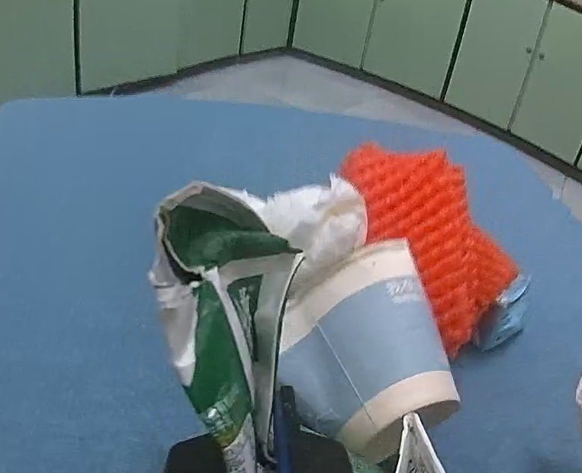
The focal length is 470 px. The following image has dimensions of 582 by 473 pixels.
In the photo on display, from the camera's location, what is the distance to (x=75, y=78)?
151.9 cm

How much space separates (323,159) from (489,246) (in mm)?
187

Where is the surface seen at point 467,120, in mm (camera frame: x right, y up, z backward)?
(856, 570, -2117)

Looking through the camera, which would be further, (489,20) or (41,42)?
(489,20)

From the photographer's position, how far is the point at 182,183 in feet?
1.081

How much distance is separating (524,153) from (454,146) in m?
1.795

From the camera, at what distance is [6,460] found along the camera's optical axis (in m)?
0.147

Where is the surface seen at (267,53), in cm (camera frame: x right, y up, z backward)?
(-11.8, 102.4, -246.9)

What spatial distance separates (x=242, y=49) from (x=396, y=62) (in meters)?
0.764

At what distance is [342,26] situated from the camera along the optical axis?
2274mm

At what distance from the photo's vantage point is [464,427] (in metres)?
0.202

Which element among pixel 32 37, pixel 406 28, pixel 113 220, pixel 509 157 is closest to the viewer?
pixel 113 220

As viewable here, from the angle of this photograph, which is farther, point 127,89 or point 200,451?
point 127,89

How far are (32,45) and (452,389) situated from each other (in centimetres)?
162.3

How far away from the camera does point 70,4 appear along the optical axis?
1.341m

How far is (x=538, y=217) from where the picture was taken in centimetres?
38.5

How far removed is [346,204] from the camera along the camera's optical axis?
20.1 centimetres

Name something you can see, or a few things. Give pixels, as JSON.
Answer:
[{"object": "flattened green-and-white milk carton", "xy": [225, 341]}]
